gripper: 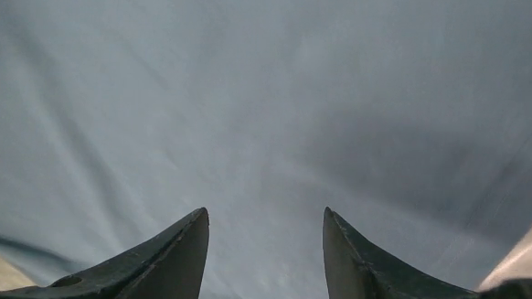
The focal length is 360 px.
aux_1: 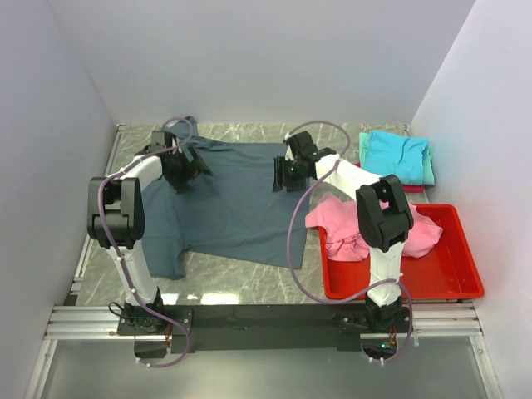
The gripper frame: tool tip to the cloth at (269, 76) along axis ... 0.070 m
